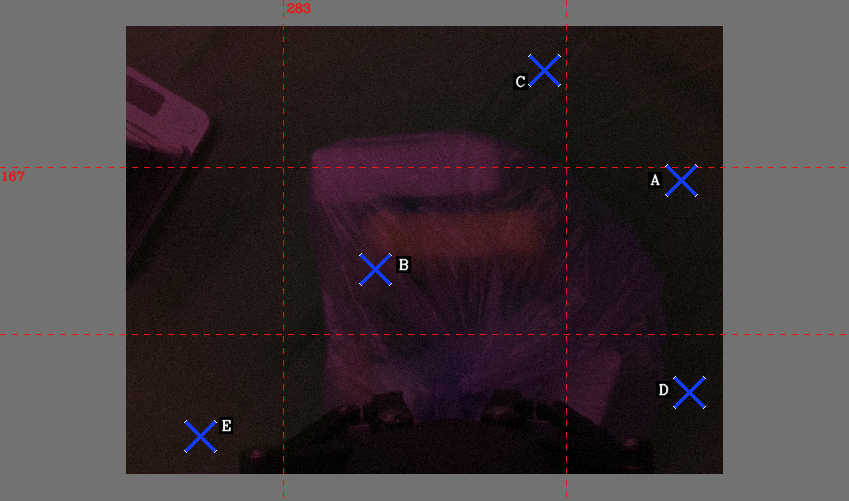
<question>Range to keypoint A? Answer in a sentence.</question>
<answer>From the lens, keypoint A is about 36.9 cm away.</answer>
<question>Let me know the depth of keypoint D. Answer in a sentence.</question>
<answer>By my estimate, keypoint D is 37.6 cm from the camera.</answer>
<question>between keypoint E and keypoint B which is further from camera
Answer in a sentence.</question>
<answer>Depth comparison of keypoint E and keypoint B: the farther is keypoint E.</answer>
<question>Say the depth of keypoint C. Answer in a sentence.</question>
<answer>Keypoint C lies at roughly 36.8 cm from the camera.</answer>
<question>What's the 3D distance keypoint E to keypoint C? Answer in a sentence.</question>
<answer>Keypoint E and keypoint C sit about 33.0 cm from each other.</answer>
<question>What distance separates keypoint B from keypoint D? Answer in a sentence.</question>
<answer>The real-world distance between keypoint B and keypoint D is approximately 25.2 cm.</answer>
